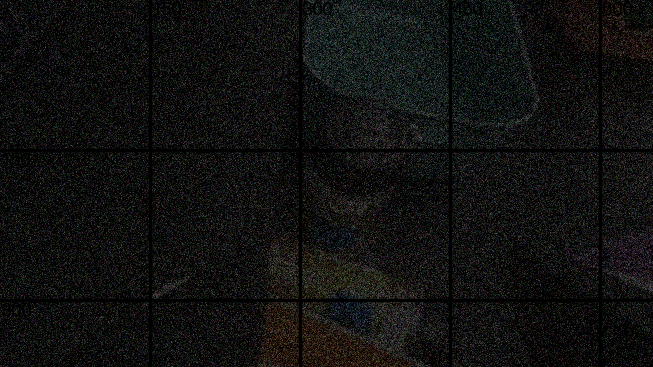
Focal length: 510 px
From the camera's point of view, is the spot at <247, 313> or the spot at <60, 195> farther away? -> The spot at <60, 195>.
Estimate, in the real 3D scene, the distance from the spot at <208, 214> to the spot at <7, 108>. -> 147 mm.
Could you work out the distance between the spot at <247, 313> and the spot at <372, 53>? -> 358 mm.
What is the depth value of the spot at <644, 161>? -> 418 mm.
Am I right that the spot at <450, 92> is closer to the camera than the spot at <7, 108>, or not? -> No.
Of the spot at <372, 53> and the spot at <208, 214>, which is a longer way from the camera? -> The spot at <372, 53>.
